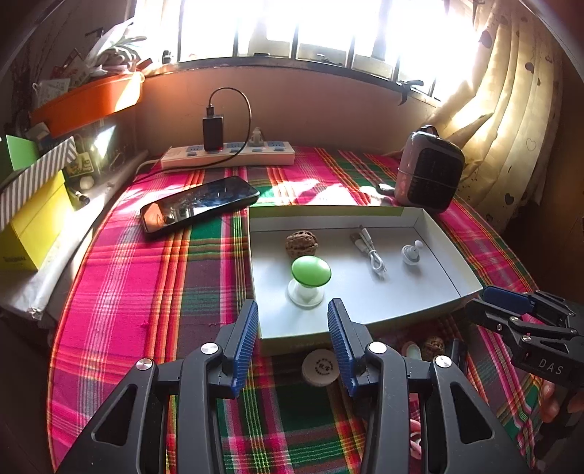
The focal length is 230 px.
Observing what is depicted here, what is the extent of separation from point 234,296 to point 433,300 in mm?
207

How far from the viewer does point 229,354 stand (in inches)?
2.99

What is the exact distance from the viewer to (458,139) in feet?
1.411

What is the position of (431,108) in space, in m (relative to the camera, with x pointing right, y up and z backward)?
(0.411, 0.411, -0.474)

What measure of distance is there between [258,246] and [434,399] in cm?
21.0

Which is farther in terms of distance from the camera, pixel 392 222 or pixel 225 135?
pixel 225 135

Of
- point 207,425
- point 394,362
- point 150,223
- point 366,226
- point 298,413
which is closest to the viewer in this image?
point 207,425

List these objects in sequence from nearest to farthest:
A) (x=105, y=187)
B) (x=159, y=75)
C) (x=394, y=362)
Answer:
(x=394, y=362) → (x=105, y=187) → (x=159, y=75)

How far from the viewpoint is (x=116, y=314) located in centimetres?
15.6

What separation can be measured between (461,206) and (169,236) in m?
0.574

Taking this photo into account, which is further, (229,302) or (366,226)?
(366,226)

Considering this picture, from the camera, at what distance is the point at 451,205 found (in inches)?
15.82

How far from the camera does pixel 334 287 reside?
0.209 metres

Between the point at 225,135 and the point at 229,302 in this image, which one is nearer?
the point at 229,302

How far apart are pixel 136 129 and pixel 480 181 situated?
3.474ft

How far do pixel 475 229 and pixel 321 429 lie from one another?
0.445 metres

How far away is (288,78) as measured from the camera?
0.415 meters

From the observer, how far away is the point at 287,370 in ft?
0.494

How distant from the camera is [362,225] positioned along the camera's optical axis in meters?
0.277

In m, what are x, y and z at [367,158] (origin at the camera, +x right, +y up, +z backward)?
(0.187, 0.222, -0.508)

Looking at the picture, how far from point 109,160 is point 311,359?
0.507m

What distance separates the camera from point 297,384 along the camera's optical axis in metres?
0.143

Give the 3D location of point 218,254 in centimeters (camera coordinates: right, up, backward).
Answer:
(-7.6, -0.7, -22.6)
